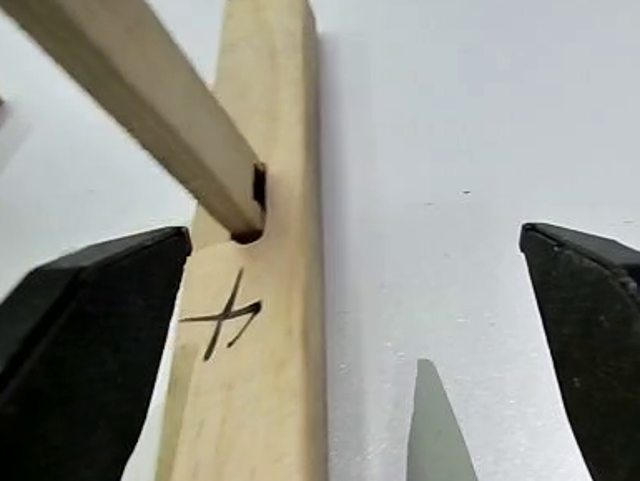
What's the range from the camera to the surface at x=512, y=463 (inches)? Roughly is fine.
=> 5 inches
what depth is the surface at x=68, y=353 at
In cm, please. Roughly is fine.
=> 6 centimetres
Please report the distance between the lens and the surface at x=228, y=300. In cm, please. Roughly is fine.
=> 13 centimetres
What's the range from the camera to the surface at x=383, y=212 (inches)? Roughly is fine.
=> 7 inches
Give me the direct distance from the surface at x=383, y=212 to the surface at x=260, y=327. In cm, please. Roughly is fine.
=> 7 centimetres
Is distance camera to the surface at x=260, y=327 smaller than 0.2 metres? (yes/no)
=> yes
